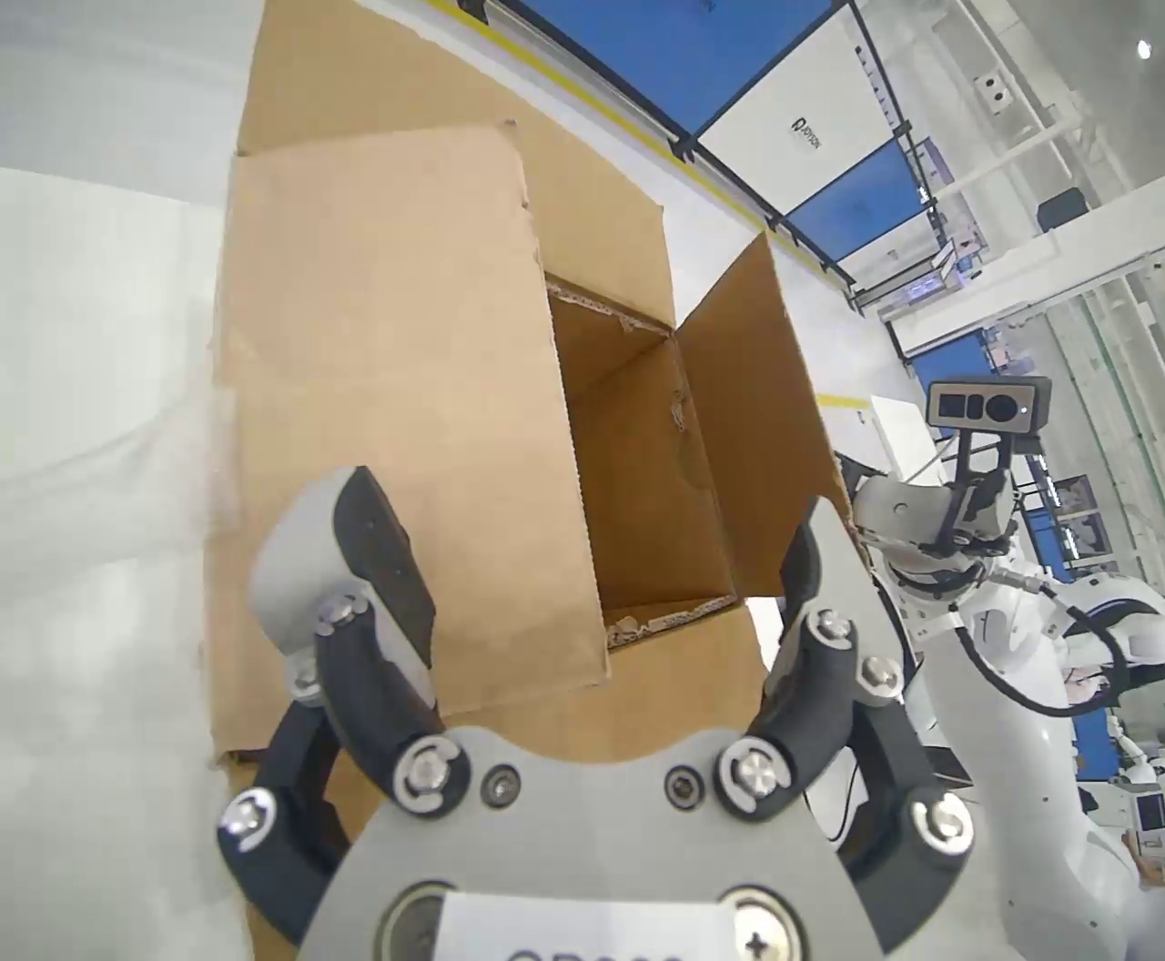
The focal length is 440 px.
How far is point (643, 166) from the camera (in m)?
2.298
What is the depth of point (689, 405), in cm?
35.7
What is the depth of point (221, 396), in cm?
14.5
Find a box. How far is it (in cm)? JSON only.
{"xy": [592, 475], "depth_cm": 43.5}
